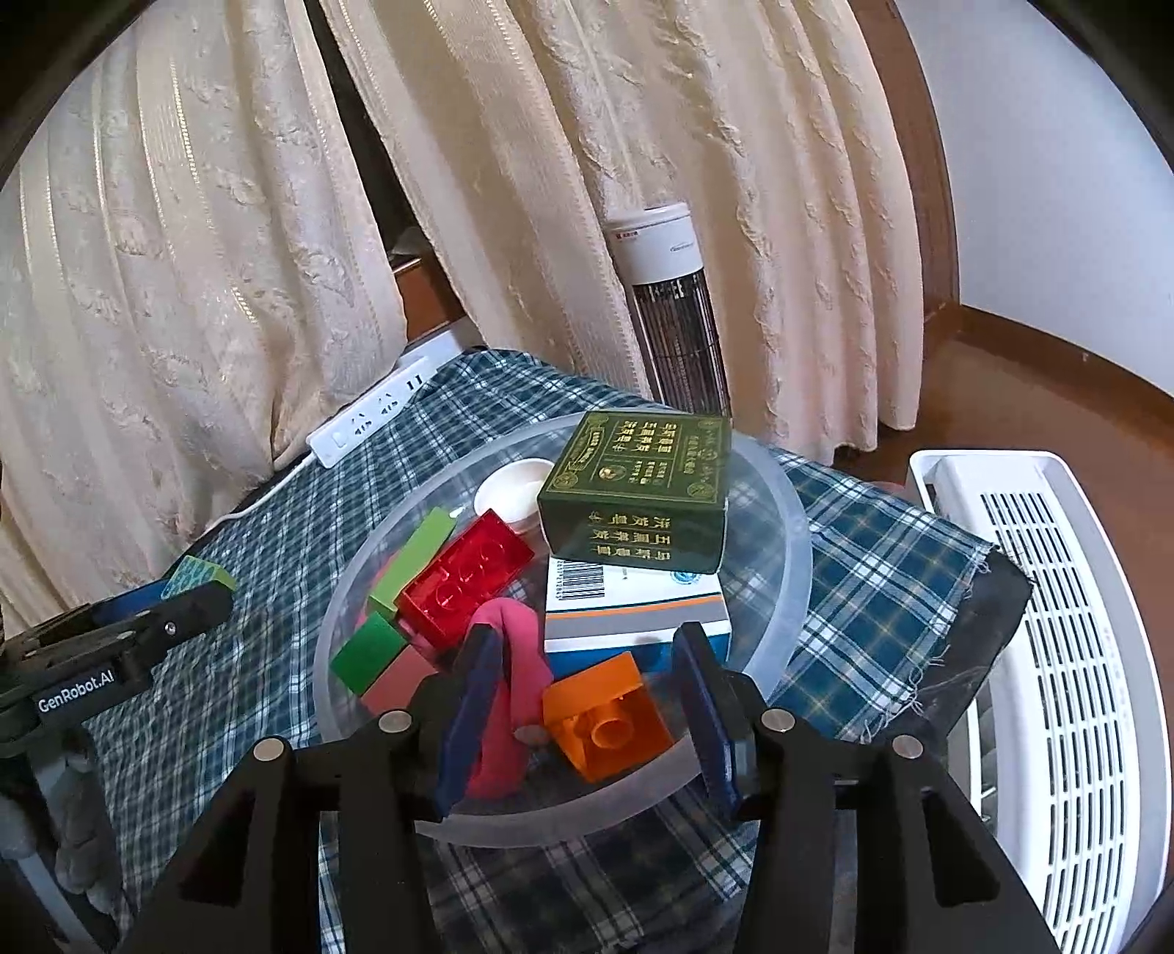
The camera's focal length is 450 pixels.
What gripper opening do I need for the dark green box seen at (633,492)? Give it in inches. 2.5
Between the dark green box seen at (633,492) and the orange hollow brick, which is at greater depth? dark green box
